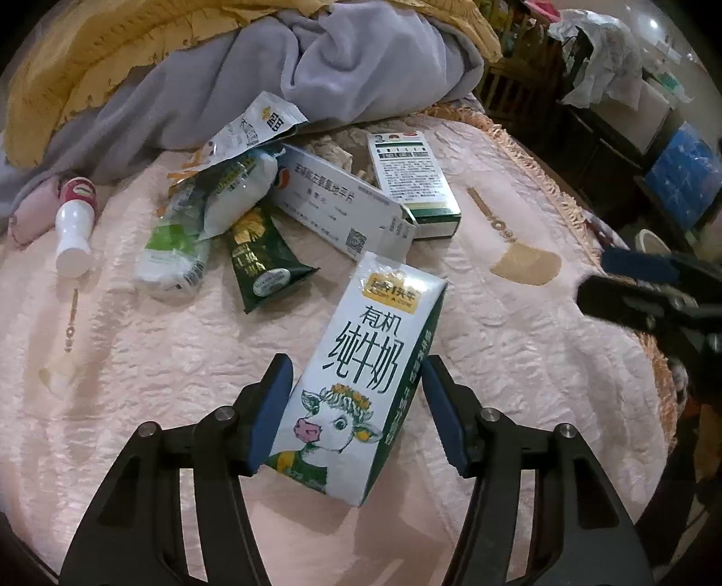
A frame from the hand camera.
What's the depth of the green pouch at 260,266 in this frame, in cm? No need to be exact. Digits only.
16

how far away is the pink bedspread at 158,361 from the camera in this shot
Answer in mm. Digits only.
141

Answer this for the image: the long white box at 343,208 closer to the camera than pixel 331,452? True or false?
False.

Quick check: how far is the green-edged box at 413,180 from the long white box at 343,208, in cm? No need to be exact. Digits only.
6

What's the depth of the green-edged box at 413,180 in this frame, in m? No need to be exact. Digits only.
0.18

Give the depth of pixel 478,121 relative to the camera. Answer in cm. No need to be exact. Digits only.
26

